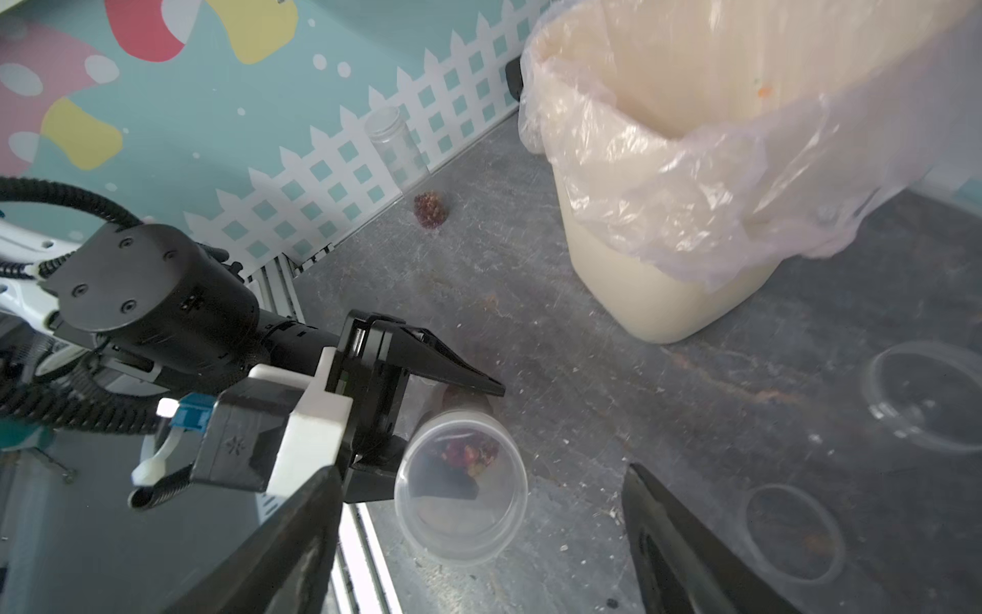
What's the lid at <462, 482>'s width in centimeters? No need to be exact. Answer in JSON.
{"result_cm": 5}
How far is the lid at <462, 482> from where the picture was taken in centimeters? No need to be exact. Answer in JSON.
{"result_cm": 14}
